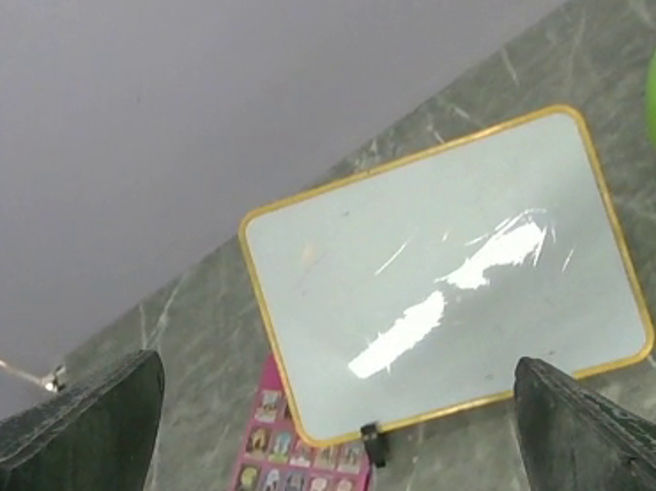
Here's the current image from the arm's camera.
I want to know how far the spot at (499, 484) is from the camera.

around 53.8 cm

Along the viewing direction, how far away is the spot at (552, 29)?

around 78.0 cm

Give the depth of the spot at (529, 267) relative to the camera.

around 54.7 cm

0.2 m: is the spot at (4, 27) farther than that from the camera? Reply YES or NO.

YES

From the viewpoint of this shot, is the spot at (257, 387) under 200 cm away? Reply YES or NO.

YES

